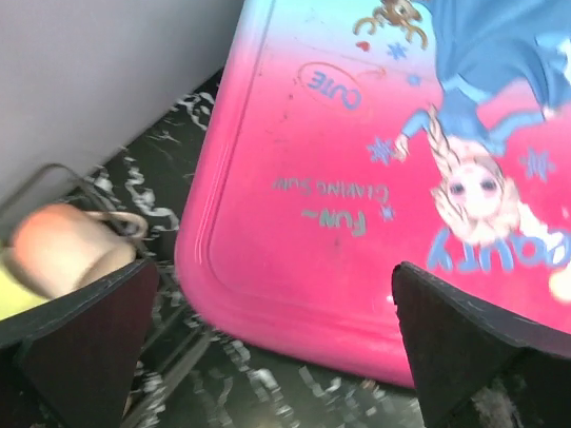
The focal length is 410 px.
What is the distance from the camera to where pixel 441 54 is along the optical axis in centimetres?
29.9

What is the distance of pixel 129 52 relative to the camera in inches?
16.49

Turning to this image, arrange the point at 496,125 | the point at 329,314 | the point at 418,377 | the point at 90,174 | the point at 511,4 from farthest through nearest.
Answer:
the point at 90,174, the point at 511,4, the point at 496,125, the point at 329,314, the point at 418,377

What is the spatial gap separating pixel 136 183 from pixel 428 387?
47.7cm

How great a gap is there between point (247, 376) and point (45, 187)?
0.320m

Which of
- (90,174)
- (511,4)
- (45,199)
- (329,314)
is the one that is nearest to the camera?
(329,314)

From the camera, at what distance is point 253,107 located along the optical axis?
288mm

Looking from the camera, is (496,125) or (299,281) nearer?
(299,281)

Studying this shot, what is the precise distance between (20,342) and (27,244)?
0.381m

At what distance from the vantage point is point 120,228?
0.471m

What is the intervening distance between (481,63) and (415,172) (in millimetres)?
99

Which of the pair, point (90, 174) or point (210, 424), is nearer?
point (210, 424)

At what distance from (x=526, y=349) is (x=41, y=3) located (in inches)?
15.23

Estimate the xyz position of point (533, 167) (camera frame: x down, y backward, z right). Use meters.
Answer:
(-0.031, -0.275, 0.165)

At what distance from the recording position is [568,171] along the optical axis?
0.274 m

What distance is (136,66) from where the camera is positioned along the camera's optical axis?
442 millimetres

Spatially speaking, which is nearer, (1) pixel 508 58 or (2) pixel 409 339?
(2) pixel 409 339

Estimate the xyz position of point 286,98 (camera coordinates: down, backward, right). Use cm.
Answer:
(-8.1, -29.0, 0.0)

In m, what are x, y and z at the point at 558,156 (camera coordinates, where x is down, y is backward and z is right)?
(-0.038, -0.277, 0.183)

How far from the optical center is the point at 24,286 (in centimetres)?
39.5

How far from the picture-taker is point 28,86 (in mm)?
363

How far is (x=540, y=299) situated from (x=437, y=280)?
0.576 feet

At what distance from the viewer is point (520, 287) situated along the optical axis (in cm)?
25.5
